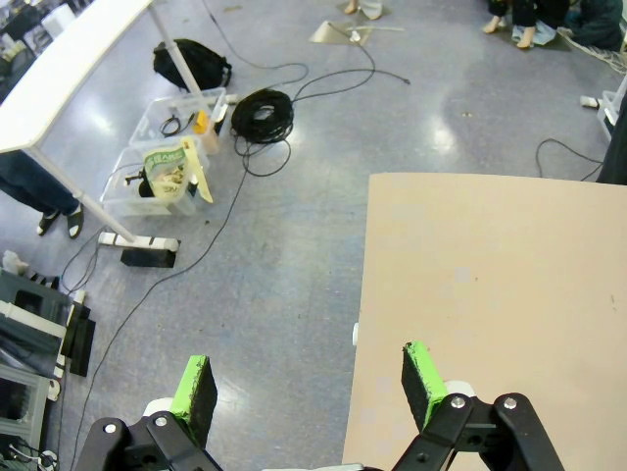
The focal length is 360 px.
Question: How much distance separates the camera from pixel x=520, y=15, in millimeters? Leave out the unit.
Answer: 1557

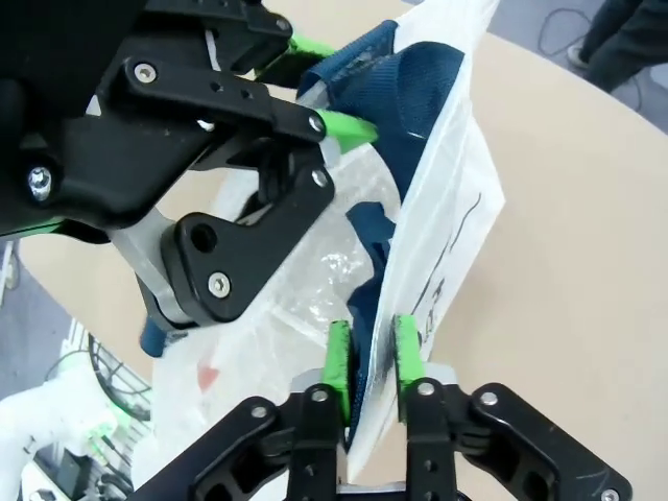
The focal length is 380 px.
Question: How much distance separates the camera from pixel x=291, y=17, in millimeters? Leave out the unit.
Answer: 452

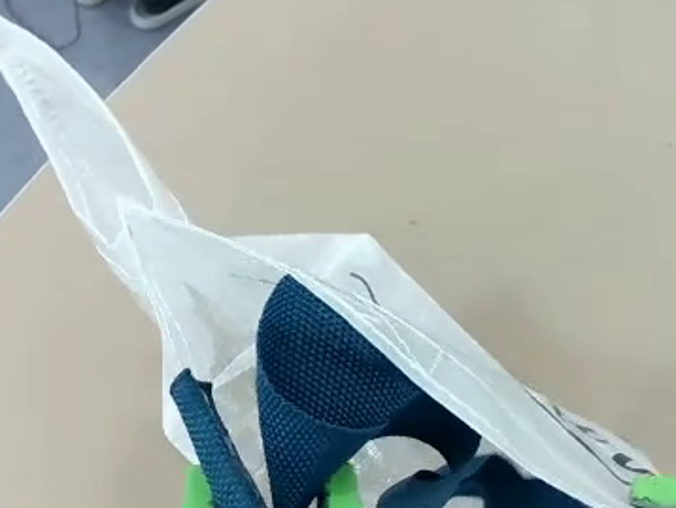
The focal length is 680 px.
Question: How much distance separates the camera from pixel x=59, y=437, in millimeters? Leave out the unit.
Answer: 388

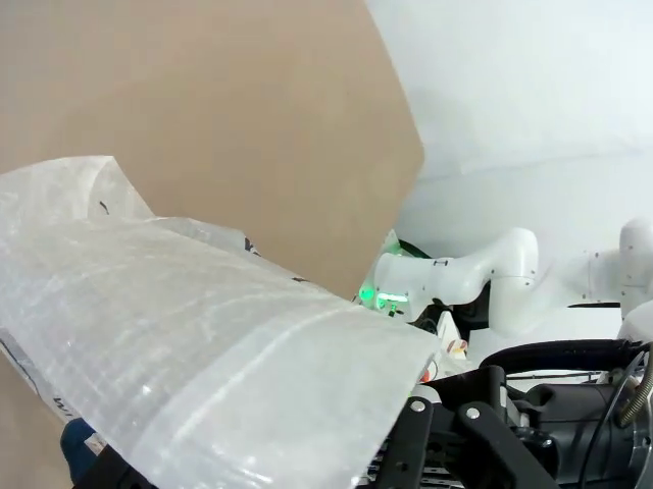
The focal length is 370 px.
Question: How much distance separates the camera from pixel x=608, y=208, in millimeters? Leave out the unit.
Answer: 826

